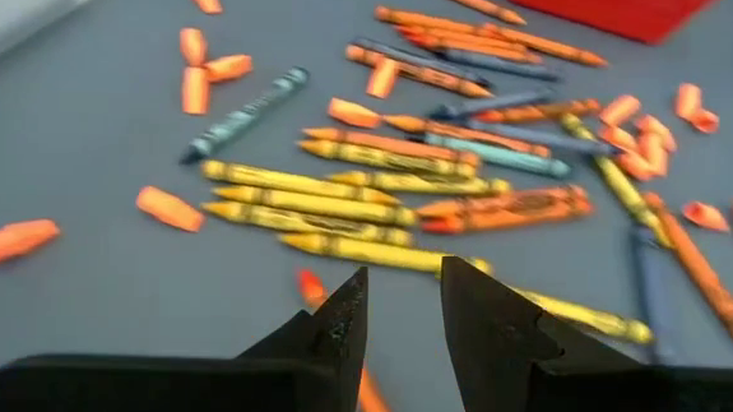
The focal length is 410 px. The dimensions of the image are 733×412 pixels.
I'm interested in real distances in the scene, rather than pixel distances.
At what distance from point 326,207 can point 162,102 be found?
107 millimetres

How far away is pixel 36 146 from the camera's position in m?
0.185

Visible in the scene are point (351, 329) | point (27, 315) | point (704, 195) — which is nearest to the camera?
point (351, 329)

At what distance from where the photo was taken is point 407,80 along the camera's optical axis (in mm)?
257

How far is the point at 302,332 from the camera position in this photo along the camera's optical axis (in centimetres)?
6.5

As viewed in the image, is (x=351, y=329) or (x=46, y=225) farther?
(x=46, y=225)

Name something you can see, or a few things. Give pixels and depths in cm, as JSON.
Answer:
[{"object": "yellow crayon", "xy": [366, 254], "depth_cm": 17.8}]

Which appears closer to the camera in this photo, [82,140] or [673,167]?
[82,140]

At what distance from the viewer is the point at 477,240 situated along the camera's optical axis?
0.648 ft

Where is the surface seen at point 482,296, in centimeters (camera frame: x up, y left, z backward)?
(-1.8, -2.3, -8.1)

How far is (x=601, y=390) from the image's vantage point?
0.046 metres

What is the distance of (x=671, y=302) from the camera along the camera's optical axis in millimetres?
196

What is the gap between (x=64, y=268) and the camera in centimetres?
15.7

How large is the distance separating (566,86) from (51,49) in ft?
1.035

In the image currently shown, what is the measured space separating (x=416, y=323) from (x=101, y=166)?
0.516 feet

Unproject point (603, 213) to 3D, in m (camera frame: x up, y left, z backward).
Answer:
(-0.004, -0.126, -0.221)

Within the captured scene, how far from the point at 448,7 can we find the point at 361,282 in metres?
0.287

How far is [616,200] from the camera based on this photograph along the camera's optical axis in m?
0.228
